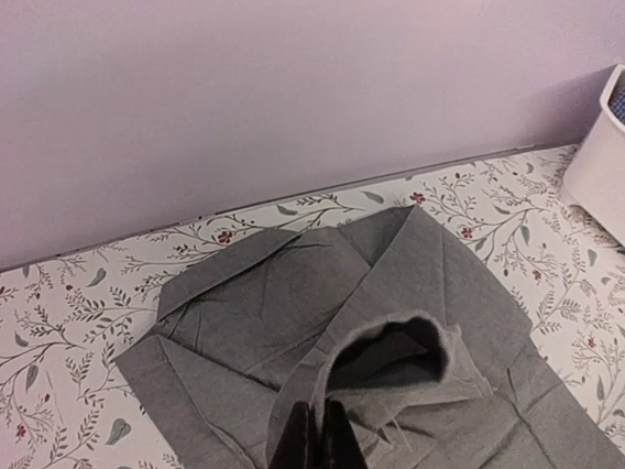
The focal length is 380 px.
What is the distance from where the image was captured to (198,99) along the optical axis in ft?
0.989

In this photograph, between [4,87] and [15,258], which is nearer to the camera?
[4,87]

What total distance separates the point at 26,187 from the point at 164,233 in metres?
0.163

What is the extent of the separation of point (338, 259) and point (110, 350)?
0.251m

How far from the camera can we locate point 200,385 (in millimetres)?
303

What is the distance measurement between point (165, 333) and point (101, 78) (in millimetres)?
233

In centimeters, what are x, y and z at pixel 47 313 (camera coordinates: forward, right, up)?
(33.6, -29.0, -8.8)

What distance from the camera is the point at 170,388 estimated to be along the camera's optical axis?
1.013 feet

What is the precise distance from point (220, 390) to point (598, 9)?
0.624 metres

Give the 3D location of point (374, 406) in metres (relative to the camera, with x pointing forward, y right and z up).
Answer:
(0.303, 0.054, -0.151)

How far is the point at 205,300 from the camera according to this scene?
0.347 meters

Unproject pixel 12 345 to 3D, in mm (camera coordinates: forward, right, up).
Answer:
(311, -330, -124)

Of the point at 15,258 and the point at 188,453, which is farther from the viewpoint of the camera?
the point at 15,258

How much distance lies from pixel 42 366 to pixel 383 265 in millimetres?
376

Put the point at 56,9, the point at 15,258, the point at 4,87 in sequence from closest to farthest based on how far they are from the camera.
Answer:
the point at 56,9
the point at 4,87
the point at 15,258

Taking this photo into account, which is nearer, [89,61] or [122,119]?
[89,61]

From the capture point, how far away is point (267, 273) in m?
0.371

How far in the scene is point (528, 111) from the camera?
1.545 feet

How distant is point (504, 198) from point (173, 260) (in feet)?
1.405

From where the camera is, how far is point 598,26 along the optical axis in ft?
1.170

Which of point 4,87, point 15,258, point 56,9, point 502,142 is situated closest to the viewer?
point 56,9

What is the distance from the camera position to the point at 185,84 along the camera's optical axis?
284 millimetres

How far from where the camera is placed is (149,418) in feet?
0.969
